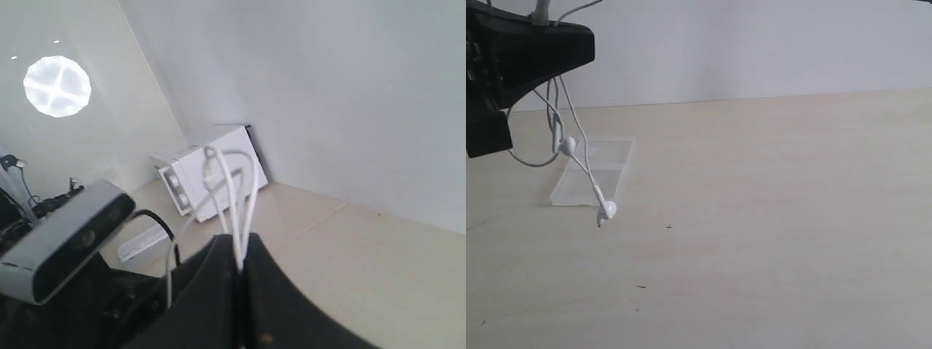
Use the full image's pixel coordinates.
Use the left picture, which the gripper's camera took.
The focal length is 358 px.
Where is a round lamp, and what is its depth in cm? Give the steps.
Pixel: (57, 87)
Endpoints: (33, 106), (81, 67)
Size in the image = sqrt((81 - 33)^2 + (106 - 67)^2) = 62 px
Actual size: about 32.4 cm
Distance from the camera = focal length * actual size / size in the image = 358 * 32.4 / 62 = 187.1 cm
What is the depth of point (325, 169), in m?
1.014
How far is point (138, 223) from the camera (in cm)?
154.8
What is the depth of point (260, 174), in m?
1.325
